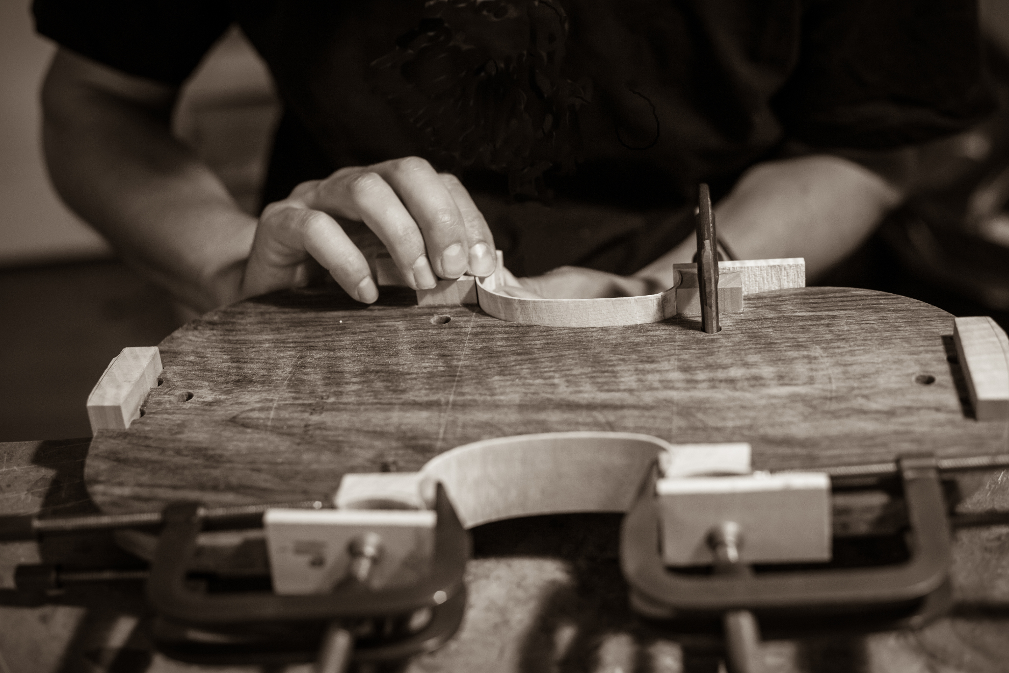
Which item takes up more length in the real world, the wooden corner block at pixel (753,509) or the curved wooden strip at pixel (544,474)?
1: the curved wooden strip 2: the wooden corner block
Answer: 1
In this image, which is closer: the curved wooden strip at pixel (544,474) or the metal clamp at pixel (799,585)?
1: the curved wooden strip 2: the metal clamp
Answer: 2
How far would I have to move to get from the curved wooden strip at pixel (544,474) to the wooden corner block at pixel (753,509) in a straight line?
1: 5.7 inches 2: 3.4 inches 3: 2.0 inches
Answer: 2
